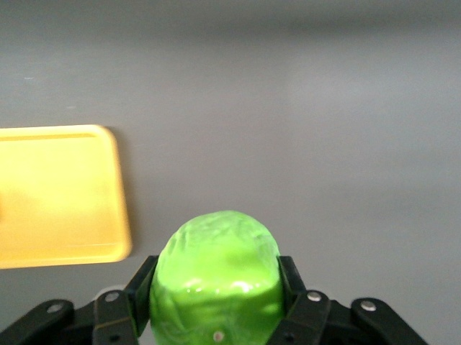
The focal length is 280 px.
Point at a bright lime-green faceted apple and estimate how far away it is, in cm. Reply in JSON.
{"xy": [217, 294], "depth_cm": 10.8}
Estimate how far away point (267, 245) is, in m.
0.136
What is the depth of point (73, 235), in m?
0.544
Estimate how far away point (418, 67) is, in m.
0.501
